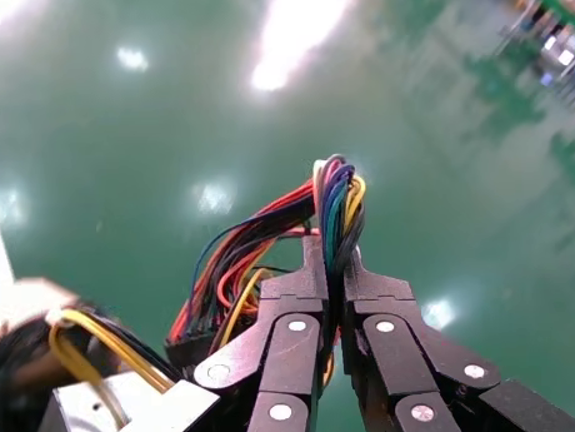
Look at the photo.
Operator: What's the depth of the spot at pixel (388,351) in this frame?
Options: 227mm | 106mm | 23mm | 50mm
Robot: 106mm
Operator: What's the depth of the spot at pixel (44,349) in this frame?
Options: 354mm | 106mm | 58mm | 193mm
Robot: 354mm
Operator: What's the depth of the spot at pixel (56,358) in this frame?
Options: 359mm | 773mm | 77mm | 167mm
Robot: 359mm
Operator: What's the depth of the spot at pixel (9,386) in this frame?
Options: 333mm | 509mm | 218mm
Robot: 333mm
Operator: What's the 3D distance the spot at pixel (56,358) to the spot at pixel (9,386)?
Options: 34mm | 53mm
Robot: 34mm
Operator: What's the as-the-crow-flies distance from the spot at pixel (388,351) to the spot at pixel (44,349)?
Options: 312mm | 487mm
Robot: 312mm
